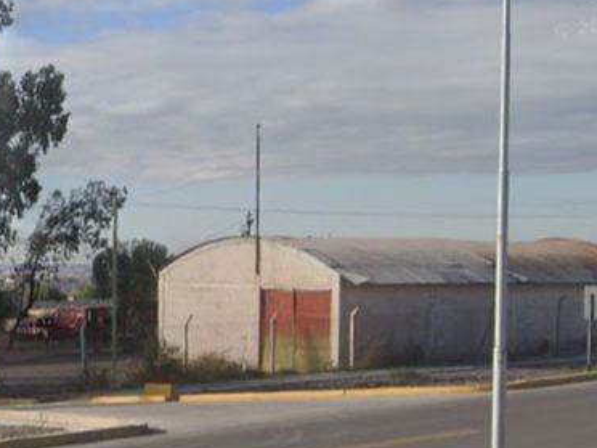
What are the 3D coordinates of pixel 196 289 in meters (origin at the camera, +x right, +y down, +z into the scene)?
(-3.50, 2.25, 50.12)

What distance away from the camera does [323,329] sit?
149 feet

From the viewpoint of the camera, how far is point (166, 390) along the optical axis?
34387 millimetres

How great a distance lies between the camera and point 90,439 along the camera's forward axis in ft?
75.8

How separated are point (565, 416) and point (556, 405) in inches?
96.2

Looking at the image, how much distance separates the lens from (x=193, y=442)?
74.4ft

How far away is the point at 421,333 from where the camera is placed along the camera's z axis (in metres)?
47.6

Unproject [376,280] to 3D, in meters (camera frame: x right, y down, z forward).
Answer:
(2.38, 1.77, 46.25)

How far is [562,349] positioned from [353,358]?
428 inches

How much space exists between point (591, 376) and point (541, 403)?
7.70m

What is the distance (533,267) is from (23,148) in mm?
20978

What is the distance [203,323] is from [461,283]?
28.4 ft

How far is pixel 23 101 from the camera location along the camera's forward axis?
59918mm

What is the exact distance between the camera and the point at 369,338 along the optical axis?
1790 inches

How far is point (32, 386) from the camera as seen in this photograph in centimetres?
4216

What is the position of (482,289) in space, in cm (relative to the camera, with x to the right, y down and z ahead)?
(610, 225, 5037)

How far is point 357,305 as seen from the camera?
1777 inches
